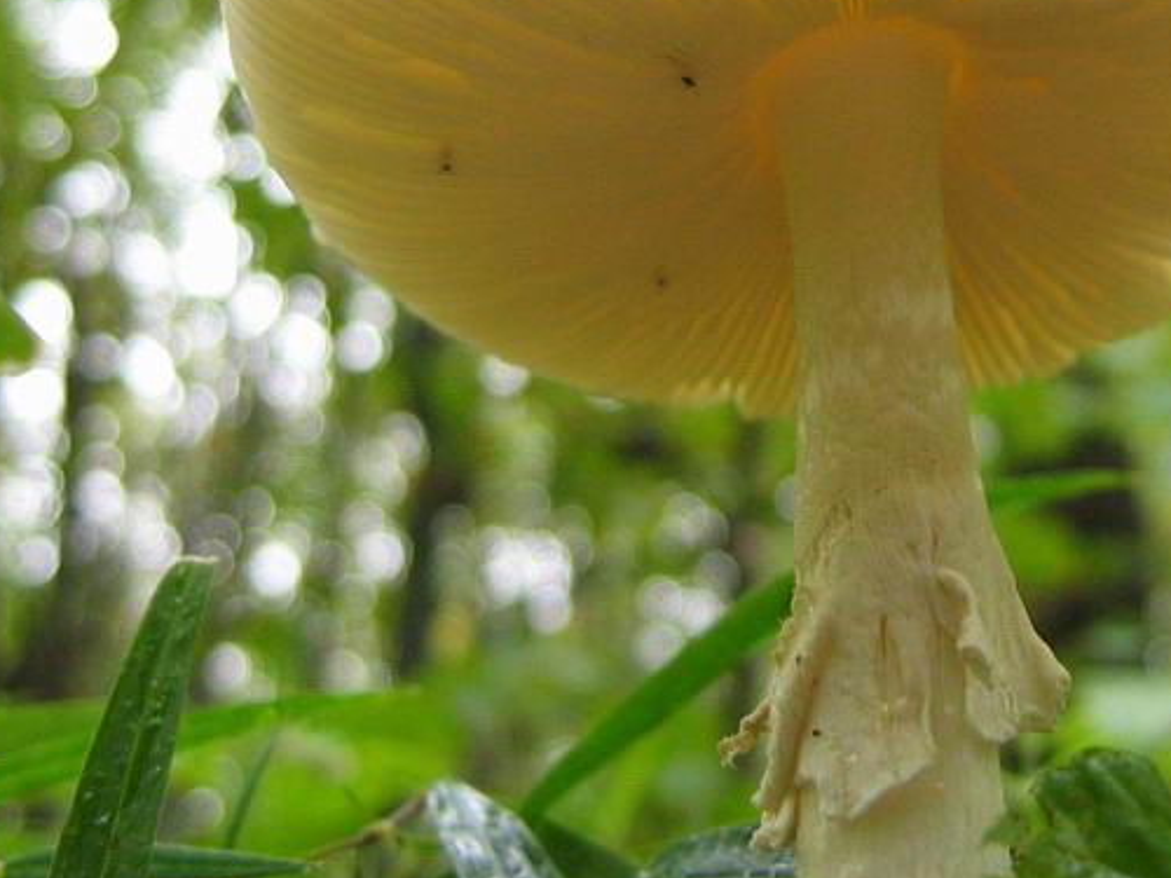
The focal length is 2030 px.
[request] depth from camera for the grass blade @ (736, 647)
(Unit: mm)
[reply] 160 millimeters or so.
[request] camera to the point at (930, 729) distance pls
(Unit: mm)
[reply] Its depth is about 140 millimeters.
[request] Which one's nearer, the point at (492, 38) or the point at (1043, 247)?
[reply] That would be the point at (492, 38).
[request] Along the viewing direction, how far away is the point at (973, 591)? (Unit: mm)
[reply] That's 146 millimeters.
[request] How far is the grass blade @ (736, 647) located from the point at (930, 729)? (Unit: mm)
[reply] It's about 25 millimeters.
